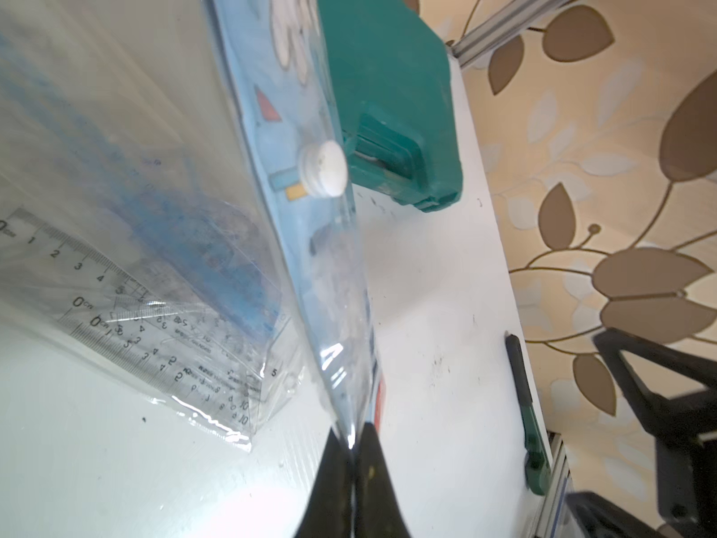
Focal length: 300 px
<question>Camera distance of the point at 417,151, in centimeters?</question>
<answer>29.8 centimeters</answer>
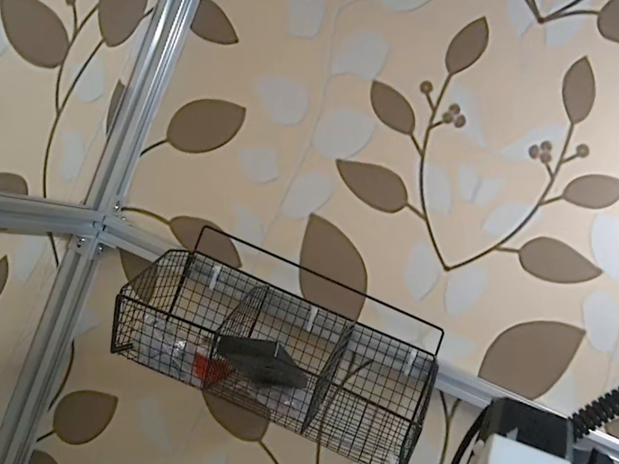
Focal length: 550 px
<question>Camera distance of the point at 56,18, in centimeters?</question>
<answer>65.2 centimeters</answer>
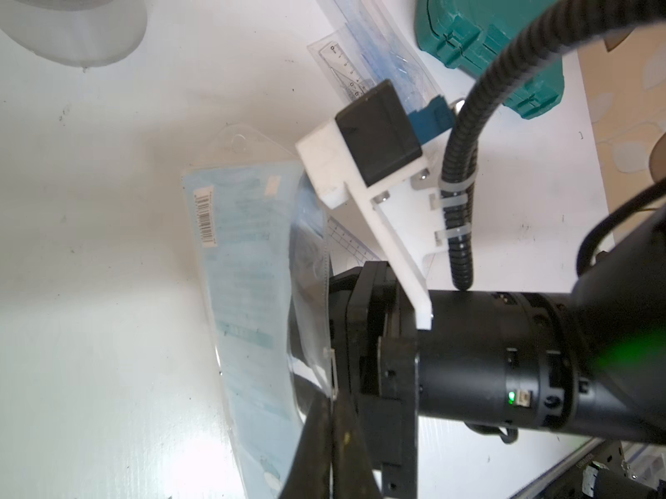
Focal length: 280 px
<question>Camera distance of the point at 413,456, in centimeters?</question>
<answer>11.6 centimeters</answer>
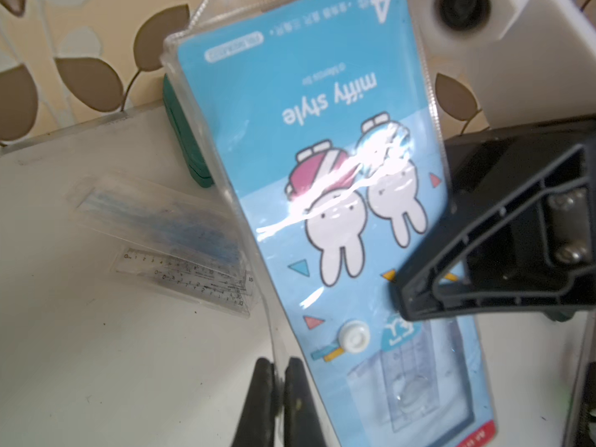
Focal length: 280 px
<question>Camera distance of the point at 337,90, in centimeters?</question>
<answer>10.6 centimeters</answer>
